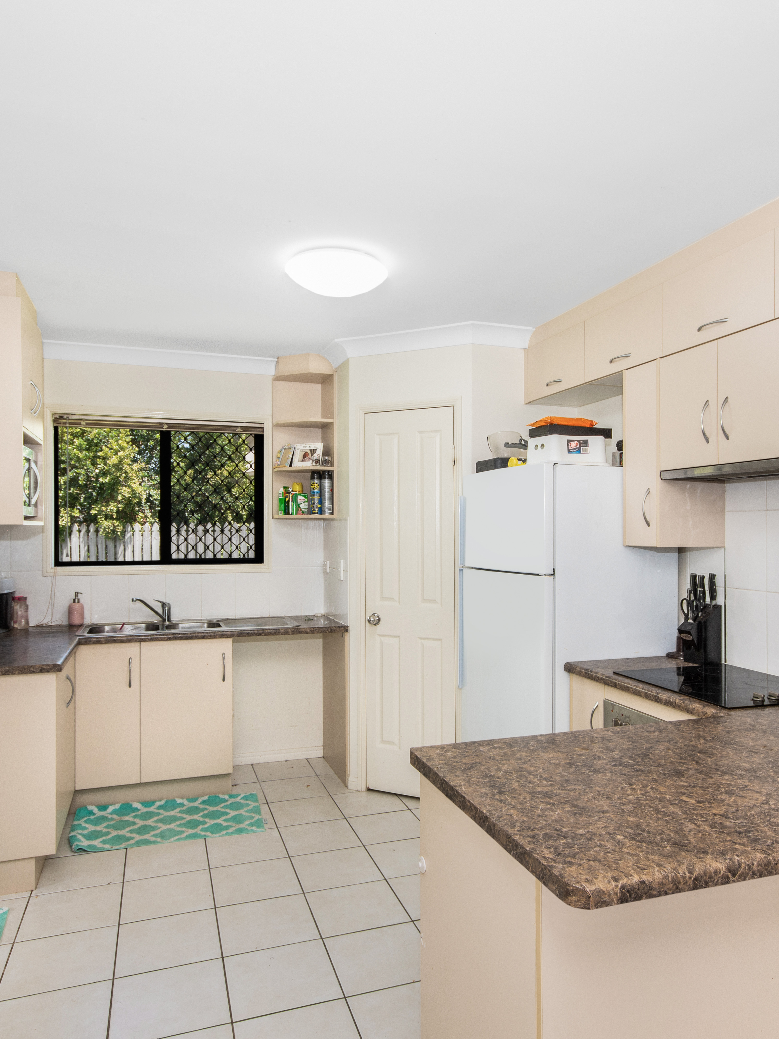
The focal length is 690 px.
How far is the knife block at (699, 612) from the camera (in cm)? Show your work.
Endpoints: (699, 574), (699, 663)
True span ≈ 36.4 cm
Apparent span = 663 - 574 = 89 px
Distance from the camera = focal length * true span / apparent span = 690 * 36.4 / 89 = 282.2 cm
